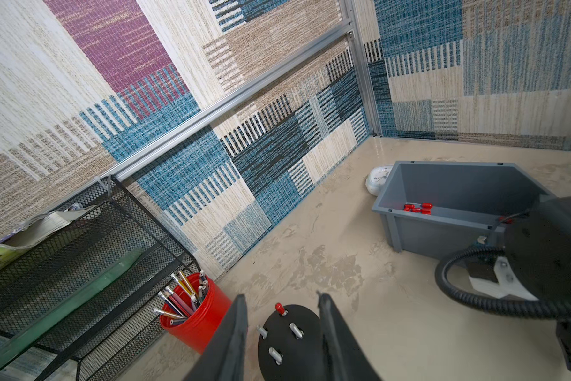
Q: Tell me the horizontal and vertical moves to align the end effector with the red sleeve seen at column 279, row 309.
[A] 1 cm left, 22 cm down [B] 1 cm left, 22 cm up
A: [A] 1 cm left, 22 cm down
Q: Depth estimate for the red sleeve seen at column 279, row 309, please.
[A] 8 cm [B] 33 cm [C] 13 cm [D] 20 cm
A: [B] 33 cm
